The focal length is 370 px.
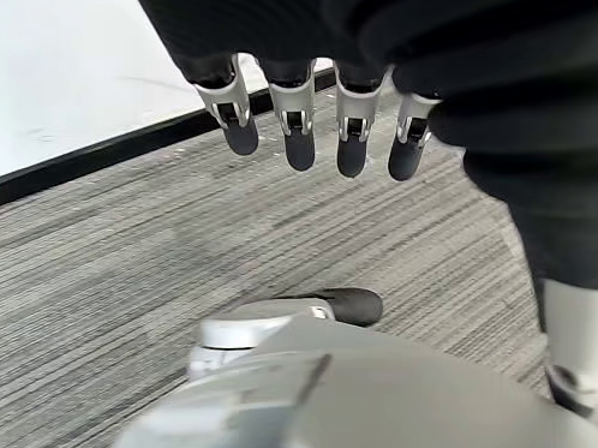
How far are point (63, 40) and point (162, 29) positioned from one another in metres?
0.406

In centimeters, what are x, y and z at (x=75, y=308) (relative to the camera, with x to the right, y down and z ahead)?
(-30.1, 11.5, 51.8)

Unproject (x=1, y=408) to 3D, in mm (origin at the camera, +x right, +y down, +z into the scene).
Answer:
(-369, 231, 468)

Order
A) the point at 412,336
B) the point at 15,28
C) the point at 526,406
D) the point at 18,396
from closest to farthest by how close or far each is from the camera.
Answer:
the point at 526,406 < the point at 15,28 < the point at 18,396 < the point at 412,336

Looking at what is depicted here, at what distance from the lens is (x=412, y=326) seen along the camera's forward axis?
624mm

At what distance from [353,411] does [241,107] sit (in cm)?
11.2

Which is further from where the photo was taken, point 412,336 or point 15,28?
point 412,336

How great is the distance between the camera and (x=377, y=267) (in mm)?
638

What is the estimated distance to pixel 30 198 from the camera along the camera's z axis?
0.546 metres

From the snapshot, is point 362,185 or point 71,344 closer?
point 71,344

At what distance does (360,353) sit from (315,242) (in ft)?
1.648

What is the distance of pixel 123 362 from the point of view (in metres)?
0.512

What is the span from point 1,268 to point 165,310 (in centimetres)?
20.8

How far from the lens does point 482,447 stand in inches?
3.10

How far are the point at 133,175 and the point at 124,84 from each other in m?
0.141

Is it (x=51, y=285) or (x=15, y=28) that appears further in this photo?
(x=51, y=285)

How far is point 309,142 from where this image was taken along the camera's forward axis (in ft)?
0.580

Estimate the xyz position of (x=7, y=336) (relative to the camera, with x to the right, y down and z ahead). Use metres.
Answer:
(-0.372, 0.146, 0.493)

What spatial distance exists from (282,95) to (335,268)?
0.487 m

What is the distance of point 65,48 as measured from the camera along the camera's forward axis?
40.8cm

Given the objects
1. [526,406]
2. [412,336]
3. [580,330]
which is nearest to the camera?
[580,330]

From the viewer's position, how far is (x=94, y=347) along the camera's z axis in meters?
0.510

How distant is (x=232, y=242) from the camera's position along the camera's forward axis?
0.590 metres
